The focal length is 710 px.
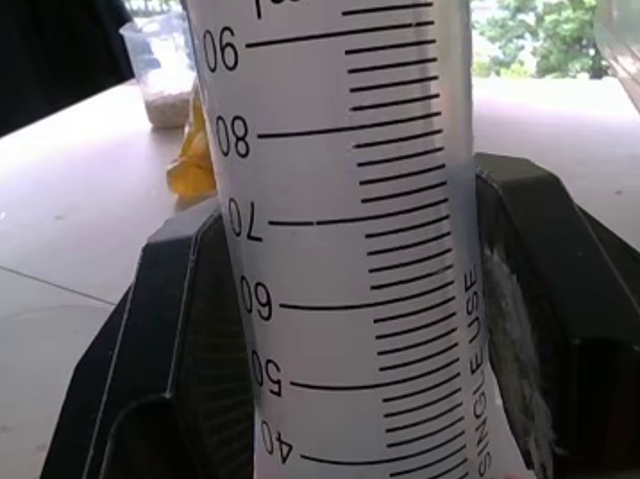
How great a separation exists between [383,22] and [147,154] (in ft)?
1.989

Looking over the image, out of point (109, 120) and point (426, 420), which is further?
point (109, 120)

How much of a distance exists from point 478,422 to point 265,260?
0.115 ft

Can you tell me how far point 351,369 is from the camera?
8.5 centimetres

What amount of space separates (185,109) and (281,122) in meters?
0.661

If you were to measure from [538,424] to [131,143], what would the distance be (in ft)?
2.146

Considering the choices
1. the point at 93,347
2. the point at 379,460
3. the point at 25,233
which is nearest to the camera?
the point at 93,347

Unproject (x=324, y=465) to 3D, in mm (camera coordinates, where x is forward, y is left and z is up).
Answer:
(90, 0, -28)

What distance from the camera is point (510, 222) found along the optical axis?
0.074 metres

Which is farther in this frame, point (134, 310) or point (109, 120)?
point (109, 120)

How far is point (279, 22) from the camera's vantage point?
0.074 metres

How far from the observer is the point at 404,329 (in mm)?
84

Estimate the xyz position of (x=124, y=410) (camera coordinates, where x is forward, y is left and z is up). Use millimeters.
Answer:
(62, 17, -15)

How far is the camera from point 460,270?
0.085m

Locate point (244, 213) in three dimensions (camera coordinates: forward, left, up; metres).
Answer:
(0.083, 0.009, 0.003)

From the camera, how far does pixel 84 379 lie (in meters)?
0.066

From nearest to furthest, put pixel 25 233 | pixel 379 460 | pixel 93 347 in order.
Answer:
pixel 93 347 < pixel 379 460 < pixel 25 233

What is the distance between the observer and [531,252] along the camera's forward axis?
69mm

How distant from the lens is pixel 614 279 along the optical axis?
6.6 cm

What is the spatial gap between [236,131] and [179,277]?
0.059ft

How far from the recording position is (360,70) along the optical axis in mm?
74

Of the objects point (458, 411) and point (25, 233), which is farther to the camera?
point (25, 233)

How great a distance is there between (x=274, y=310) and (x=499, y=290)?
0.026m
